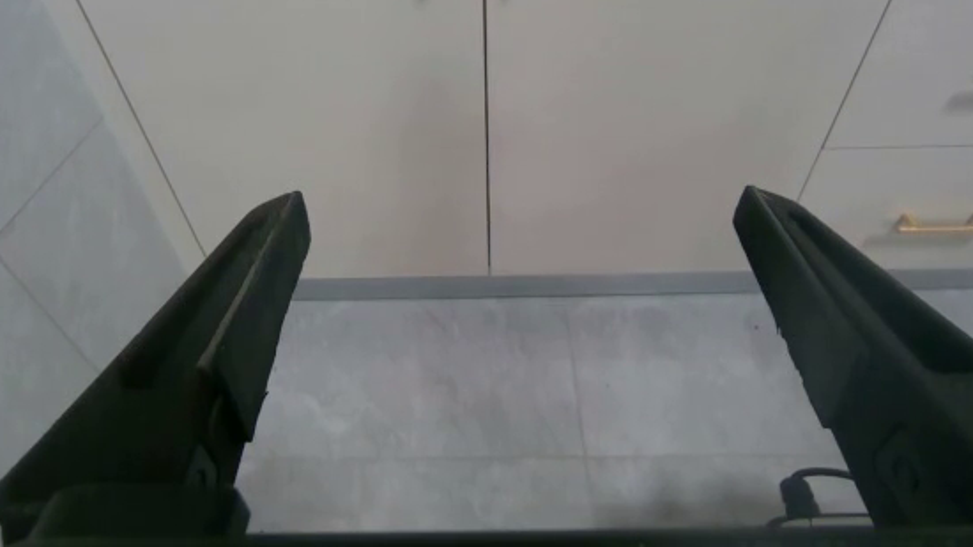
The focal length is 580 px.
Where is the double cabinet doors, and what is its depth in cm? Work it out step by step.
Position in the image: (662, 87)
Edge pixels: (128, 93), (842, 93)
Apparent span = 842 - 128 = 714 px
Real span ≈ 84.1 cm
Depth = focal length · real span / apparent span = 580 · 84.1 / 714 = 68.3 cm
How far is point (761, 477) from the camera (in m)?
0.78
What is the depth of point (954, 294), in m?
0.98
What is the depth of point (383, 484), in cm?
78.3
